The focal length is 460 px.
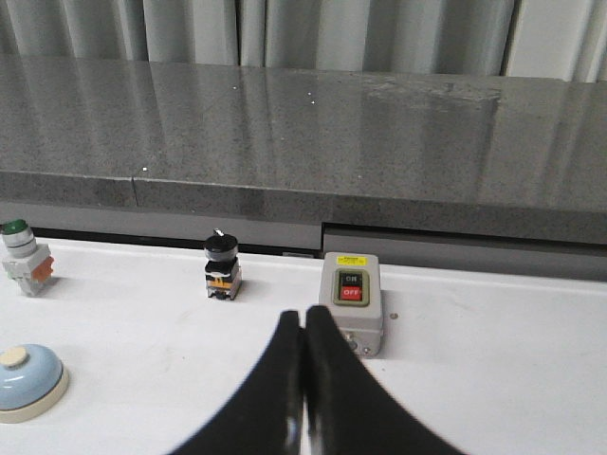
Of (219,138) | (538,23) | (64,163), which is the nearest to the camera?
(64,163)

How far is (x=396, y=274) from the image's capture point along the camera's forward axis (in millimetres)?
535

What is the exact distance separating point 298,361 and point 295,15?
1093 millimetres

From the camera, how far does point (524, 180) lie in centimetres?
53.9

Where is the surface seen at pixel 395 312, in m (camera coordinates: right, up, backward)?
(0.091, -0.098, -0.479)

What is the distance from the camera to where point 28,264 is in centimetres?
48.2

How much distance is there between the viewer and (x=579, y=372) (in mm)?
411

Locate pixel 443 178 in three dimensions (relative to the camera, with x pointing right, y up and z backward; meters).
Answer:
(0.159, 0.045, -0.543)

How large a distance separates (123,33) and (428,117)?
769 millimetres

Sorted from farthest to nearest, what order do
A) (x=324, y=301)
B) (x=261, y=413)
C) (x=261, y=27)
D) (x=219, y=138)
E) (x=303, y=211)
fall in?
(x=261, y=27), (x=219, y=138), (x=303, y=211), (x=324, y=301), (x=261, y=413)

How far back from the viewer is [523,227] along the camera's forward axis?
494 mm

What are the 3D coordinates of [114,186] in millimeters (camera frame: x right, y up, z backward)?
(-227, 37, -550)

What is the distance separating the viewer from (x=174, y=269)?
54.5 centimetres

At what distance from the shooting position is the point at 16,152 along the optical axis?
61.0cm

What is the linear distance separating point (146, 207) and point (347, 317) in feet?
0.948

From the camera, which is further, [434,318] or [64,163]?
[64,163]

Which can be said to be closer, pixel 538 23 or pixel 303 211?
pixel 303 211

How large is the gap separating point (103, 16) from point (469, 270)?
1032 millimetres

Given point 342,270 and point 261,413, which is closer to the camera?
point 261,413

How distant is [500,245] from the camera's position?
0.522m

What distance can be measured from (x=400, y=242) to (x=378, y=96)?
1.344 feet

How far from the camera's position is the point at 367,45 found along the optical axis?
1086mm

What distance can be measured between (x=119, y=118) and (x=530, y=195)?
601 mm
